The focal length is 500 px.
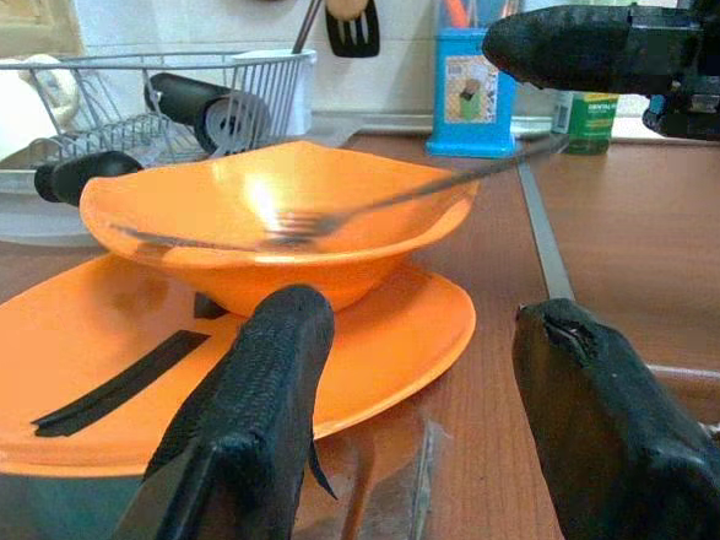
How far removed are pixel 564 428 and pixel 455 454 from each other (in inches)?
4.68

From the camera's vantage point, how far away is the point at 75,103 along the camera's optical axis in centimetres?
45.7

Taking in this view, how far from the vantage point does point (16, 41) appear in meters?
0.58

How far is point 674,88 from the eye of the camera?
0.613 feet

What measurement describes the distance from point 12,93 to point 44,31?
250 mm

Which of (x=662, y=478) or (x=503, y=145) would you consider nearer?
(x=662, y=478)

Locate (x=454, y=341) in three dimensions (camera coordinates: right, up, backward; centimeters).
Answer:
(4.1, -3.1, -21.3)

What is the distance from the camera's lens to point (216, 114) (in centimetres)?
50.6

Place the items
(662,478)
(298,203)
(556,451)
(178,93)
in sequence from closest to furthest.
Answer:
(662,478) < (556,451) < (298,203) < (178,93)

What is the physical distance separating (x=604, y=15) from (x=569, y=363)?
16.2 cm

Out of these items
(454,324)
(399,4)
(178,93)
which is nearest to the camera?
(454,324)

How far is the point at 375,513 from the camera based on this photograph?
160mm

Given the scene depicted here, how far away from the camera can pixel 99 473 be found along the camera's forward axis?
0.505ft

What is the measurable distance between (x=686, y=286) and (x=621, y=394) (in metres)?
0.29

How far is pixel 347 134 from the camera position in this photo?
0.71m

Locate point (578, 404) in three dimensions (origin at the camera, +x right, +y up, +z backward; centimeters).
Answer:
(3.2, -2.0, -7.2)

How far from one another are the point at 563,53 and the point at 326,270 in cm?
12.4

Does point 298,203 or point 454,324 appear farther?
point 298,203

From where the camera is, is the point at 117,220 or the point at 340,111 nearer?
the point at 117,220

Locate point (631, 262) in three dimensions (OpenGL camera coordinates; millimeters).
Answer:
(187, 5, -334)

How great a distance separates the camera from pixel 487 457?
0.607 ft

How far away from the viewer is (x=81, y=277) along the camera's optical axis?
0.28 meters

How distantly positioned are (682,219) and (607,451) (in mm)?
424
